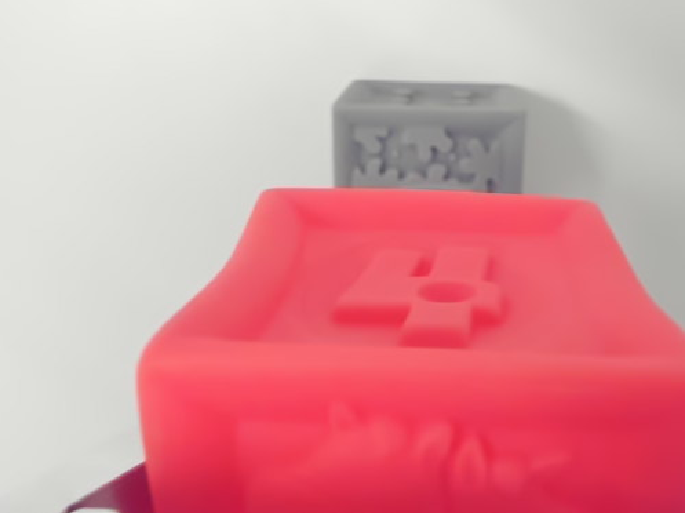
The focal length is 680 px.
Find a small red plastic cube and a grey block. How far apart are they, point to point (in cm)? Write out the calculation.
Small red plastic cube: at (375, 390), depth ≈ 6.5 cm
Grey block: at (423, 135), depth ≈ 20.0 cm
Gap across the image ≈ 3.5 cm
Depth gap = 20.0 − 6.5 = 13.5 cm
Total distance = √(gap across the image² + depth gap²) = √(3.5² + 13.5²) = 13.9 cm
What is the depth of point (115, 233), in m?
0.261
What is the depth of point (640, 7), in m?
0.239
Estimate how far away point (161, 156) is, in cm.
25.3
